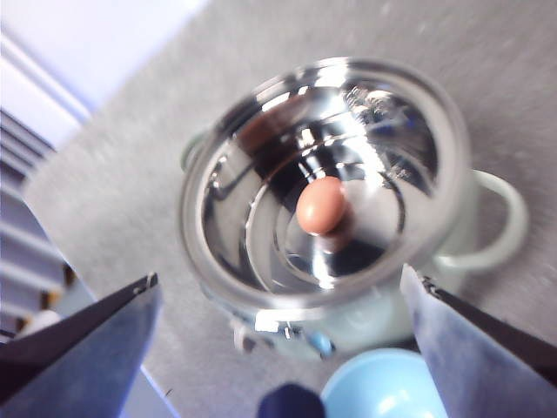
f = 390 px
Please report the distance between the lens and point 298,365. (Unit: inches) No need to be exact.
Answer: 15 inches.
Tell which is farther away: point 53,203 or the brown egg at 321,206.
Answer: Point 53,203.
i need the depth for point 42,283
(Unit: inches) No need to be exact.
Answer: 61 inches.
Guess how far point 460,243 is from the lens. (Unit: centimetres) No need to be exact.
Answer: 26 centimetres.
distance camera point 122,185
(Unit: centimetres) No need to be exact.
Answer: 62 centimetres.
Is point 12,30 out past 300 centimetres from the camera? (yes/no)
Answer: No.
